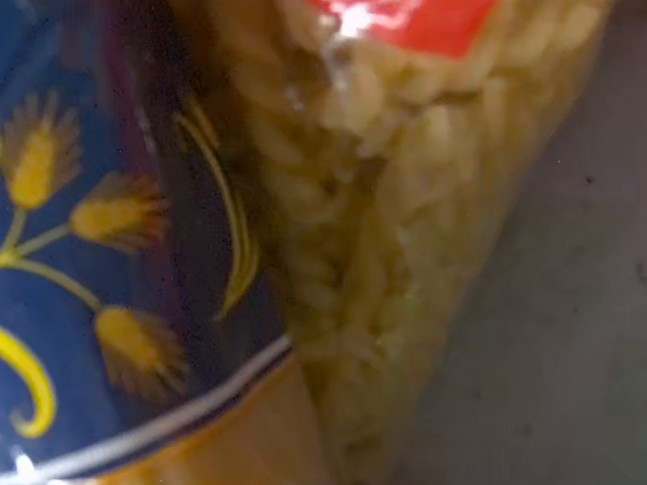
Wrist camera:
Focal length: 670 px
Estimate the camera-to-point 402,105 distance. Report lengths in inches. 2.8 inches
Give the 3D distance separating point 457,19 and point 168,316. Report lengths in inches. 1.5 inches
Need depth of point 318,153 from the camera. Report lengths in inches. 3.0 inches
